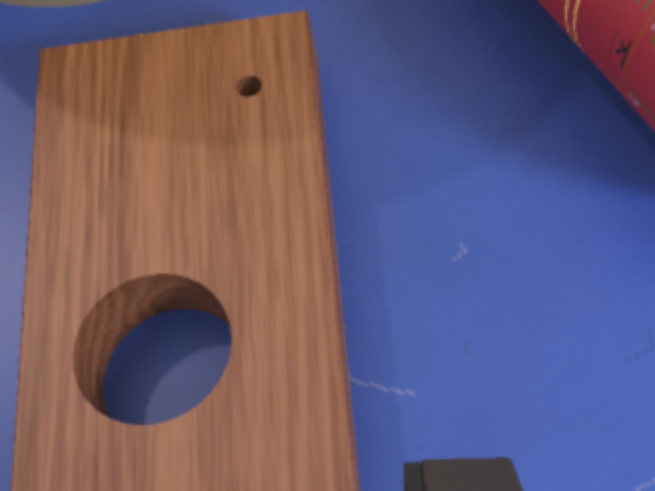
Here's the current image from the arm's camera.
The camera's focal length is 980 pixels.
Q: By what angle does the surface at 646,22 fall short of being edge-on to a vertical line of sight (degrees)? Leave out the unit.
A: 25
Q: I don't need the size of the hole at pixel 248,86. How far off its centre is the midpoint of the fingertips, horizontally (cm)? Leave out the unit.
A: 10
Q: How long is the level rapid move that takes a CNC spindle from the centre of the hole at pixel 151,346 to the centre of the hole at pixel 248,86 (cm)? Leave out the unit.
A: 6
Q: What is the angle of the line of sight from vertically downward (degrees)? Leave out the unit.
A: 28
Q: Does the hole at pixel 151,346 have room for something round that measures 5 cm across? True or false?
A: false
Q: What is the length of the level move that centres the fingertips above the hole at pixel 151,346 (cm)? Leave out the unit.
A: 5
